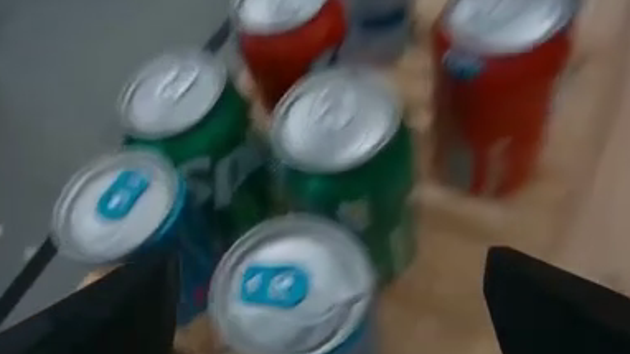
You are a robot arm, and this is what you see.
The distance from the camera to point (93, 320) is 69 mm.
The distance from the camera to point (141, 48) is 2106 mm.
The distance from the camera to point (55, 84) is 2074 mm.
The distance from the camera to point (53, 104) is 2011 mm.
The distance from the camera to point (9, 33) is 2334 mm.
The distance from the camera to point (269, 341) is 167 mm.
